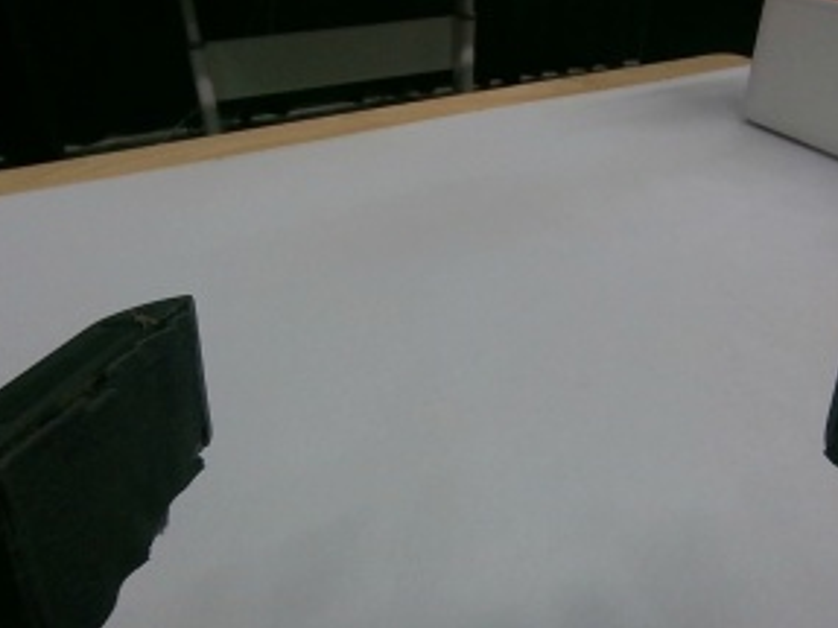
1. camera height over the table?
The camera is at 16.6 cm.
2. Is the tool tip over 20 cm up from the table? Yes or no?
no
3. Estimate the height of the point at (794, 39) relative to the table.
Its height is 6.8 cm.
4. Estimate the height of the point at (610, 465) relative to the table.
Its height is 0.0 cm.
